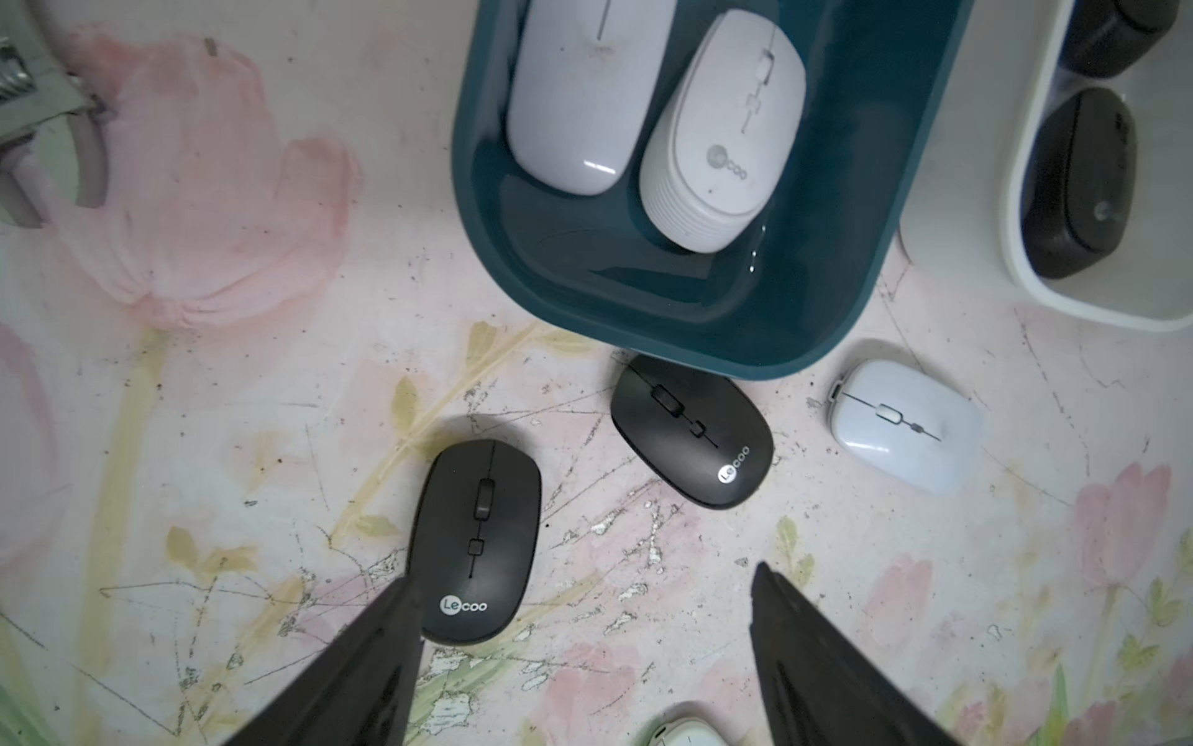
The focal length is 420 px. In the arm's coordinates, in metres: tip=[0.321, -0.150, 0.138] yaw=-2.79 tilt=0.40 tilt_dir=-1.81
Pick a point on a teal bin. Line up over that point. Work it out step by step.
Teal bin: at (743, 312)
Going straight down, the gripper lands at: (533, 433)
Offset right in the image: about 0.104 m
Offset up in the image: about 0.058 m
Image right, in the arm's axes = (cos(yaw), sin(yaw)) = (cos(-2.79), sin(-2.79)) = (-0.939, -0.344)
Image up, in the arm's axes = (-sin(yaw), cos(yaw)) = (0.344, -0.939)
Move = offset right * image right + offset up * image up = 0.104 * (-0.939, -0.344) + 0.058 * (0.344, -0.939) = (-0.078, -0.090) m
New position = tip + move = (0.321, -0.150) + (-0.078, -0.090) = (0.243, -0.240) m
Distance to move = sqrt((-0.078)^2 + (-0.090)^2) = 0.119 m
Lined up before the move (within 0.02 m)? 0.119 >= 0.02, so no
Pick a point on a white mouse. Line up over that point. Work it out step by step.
White mouse: at (905, 423)
Going straight down, the gripper lands at: (533, 433)
Offset right in the image: about 0.205 m
Offset up in the image: about -0.002 m
Image right, in the arm's axes = (cos(yaw), sin(yaw)) = (cos(-2.79), sin(-2.79)) = (-0.939, -0.344)
Image up, in the arm's axes = (-sin(yaw), cos(yaw)) = (0.344, -0.939)
Move = offset right * image right + offset up * image up = 0.205 * (-0.939, -0.344) + (-0.002) * (0.344, -0.939) = (-0.193, -0.069) m
New position = tip + move = (0.321, -0.150) + (-0.193, -0.069) = (0.128, -0.219) m
Distance to move = sqrt((-0.193)^2 + (-0.069)^2) = 0.205 m
Lined up before the move (within 0.02 m)? 0.205 >= 0.02, so no
